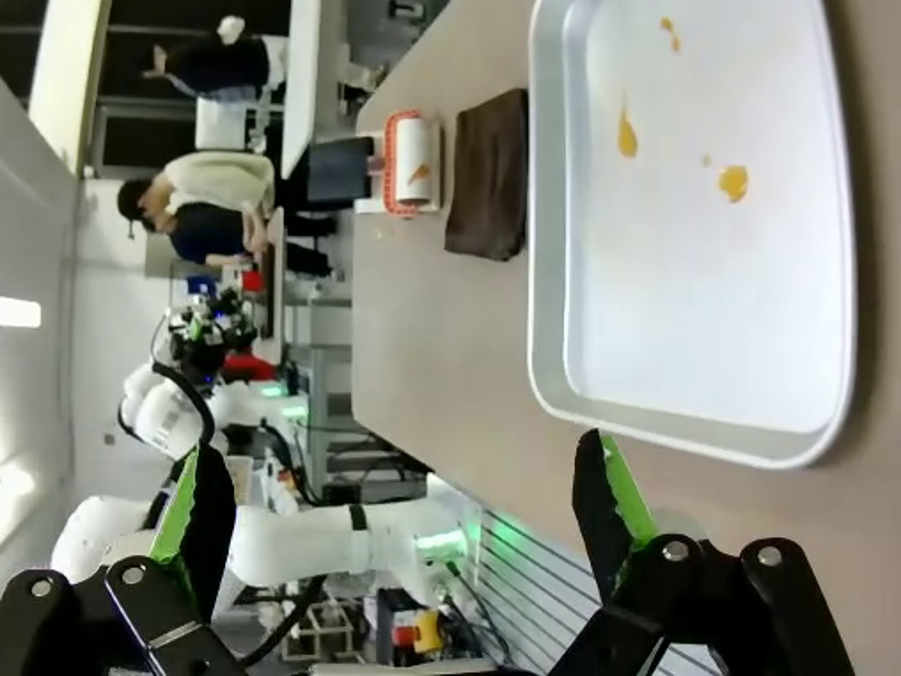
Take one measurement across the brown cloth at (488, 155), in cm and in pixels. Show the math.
Real size ≈ 16.2 cm
Edge pixels: (484, 257), (491, 100)
Apparent size = √((491 - 484)² + (257 - 100)²) = 157 px
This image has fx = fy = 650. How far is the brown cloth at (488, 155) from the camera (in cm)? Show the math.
Distance from the camera = focal length · real size / apparent size = 650 · 16.2 / 157 = 67.1 cm
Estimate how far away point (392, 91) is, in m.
1.032
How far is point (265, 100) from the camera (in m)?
4.959
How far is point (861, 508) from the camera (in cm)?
22.5
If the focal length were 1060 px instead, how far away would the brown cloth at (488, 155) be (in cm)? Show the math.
Distance from the camera = focal length · real size / apparent size = 1060 · 16.2 / 157 = 109.4 cm
